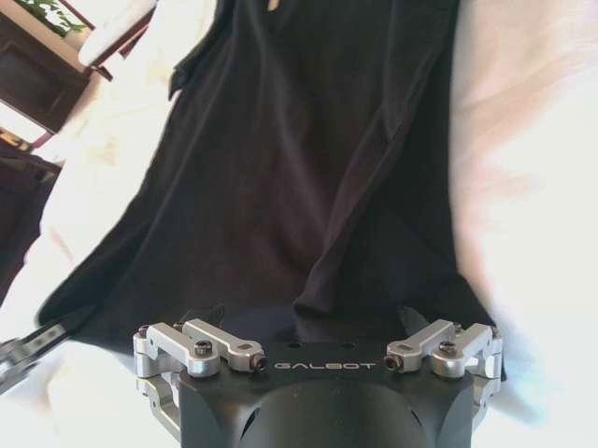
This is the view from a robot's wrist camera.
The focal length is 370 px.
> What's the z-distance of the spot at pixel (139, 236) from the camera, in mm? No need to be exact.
Its depth is about 389 mm.
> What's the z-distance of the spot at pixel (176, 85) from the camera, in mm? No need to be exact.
Its depth is about 518 mm.
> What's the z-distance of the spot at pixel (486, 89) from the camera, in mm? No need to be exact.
Its depth is about 231 mm.
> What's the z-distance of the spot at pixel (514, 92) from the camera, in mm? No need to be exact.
Its depth is about 217 mm.
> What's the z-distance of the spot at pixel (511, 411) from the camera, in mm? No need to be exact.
Its depth is about 165 mm.
